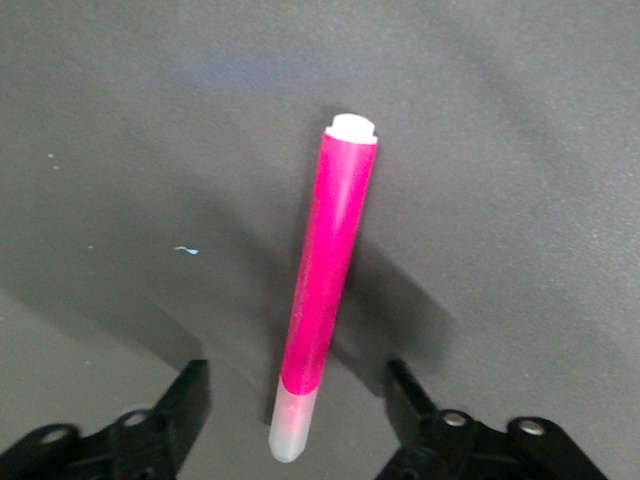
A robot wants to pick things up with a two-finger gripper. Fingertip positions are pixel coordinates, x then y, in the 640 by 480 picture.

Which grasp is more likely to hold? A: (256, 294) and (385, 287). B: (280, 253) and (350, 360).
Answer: A

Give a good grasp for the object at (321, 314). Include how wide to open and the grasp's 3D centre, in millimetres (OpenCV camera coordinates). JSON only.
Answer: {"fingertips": [[264, 297], [367, 323]], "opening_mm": 38, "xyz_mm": [-3, 24, 138]}

